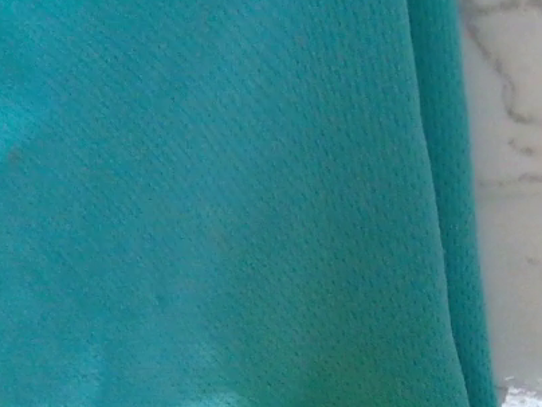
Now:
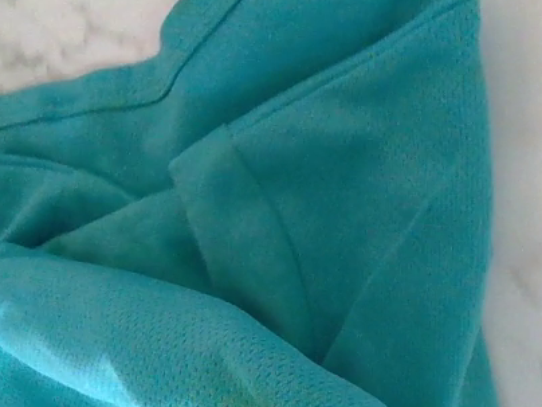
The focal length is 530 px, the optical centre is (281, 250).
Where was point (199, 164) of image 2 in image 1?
out of view
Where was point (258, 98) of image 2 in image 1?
out of view
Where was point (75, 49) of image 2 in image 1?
out of view
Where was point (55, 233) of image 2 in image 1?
out of view
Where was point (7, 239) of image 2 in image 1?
out of view
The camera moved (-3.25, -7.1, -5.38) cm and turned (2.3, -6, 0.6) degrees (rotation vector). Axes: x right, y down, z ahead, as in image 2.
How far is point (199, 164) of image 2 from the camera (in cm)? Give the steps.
Same point in image 1: out of view, so can't triangulate
Depth by eye: about 14.9 cm
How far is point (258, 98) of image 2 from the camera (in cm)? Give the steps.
Same point in image 1: out of view, so can't triangulate
Depth by eye: about 14.7 cm
